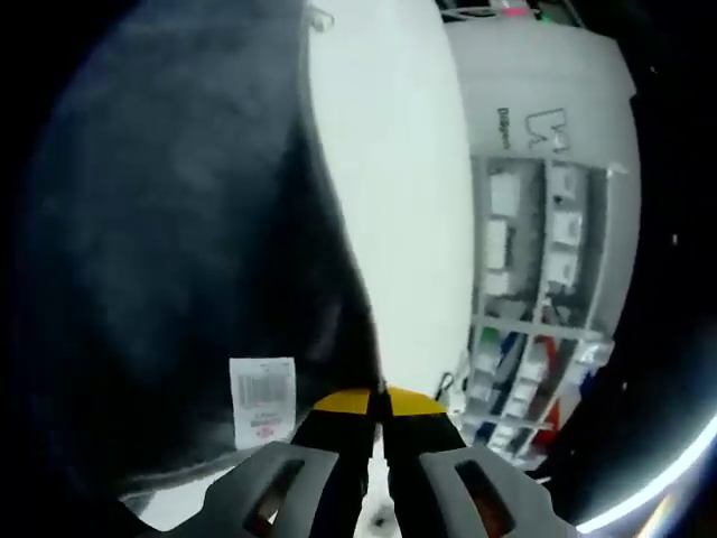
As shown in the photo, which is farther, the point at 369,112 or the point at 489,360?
the point at 489,360

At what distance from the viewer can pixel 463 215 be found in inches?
24.77

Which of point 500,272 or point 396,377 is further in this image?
point 500,272

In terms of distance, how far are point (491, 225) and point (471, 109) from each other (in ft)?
4.154

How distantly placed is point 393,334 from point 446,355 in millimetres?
391

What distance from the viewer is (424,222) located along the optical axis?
1.201ft

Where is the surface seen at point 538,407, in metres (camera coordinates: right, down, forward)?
(2.342, 1.818, 2.414)

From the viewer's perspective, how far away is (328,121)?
16.5cm

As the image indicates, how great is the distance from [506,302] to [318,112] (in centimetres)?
284.8

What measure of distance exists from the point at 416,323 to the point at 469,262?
19.82 inches

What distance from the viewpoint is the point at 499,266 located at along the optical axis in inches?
82.23

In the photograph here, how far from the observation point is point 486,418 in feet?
8.401

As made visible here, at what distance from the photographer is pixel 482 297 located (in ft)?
6.885

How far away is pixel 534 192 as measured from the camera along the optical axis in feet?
6.155

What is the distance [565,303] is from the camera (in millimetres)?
2050

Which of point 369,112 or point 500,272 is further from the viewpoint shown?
point 500,272

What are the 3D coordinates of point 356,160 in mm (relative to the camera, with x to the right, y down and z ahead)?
(-16, -113, 207)

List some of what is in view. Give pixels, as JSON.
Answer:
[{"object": "towel", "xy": [168, 224]}, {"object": "white care label", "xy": [263, 406]}]
